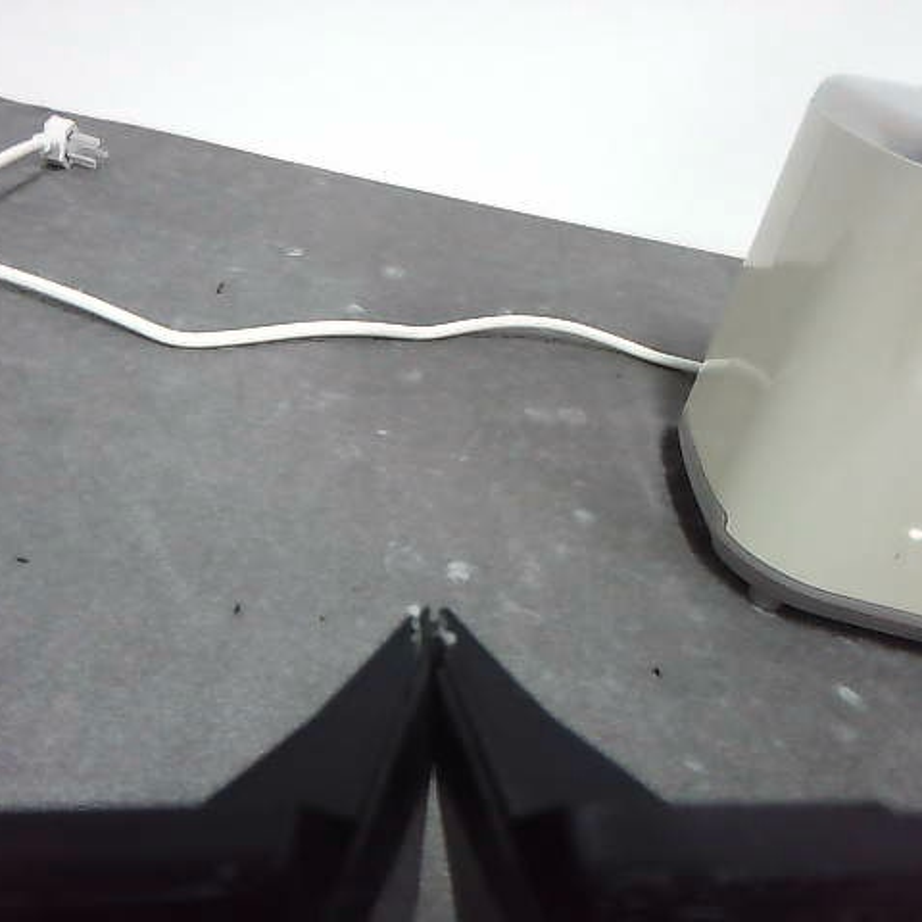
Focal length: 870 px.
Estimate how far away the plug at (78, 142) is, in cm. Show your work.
True size ≈ 3.9 cm
Opposite edges: (45, 142), (100, 142)
Size in pixels = 100 − 45 = 55 px
Distance = focal length × true size ÷ size in pixels = 870 × 3.9 ÷ 55 = 61.7 cm
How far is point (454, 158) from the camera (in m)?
0.744
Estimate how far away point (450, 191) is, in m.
0.759
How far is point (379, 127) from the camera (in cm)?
73.6
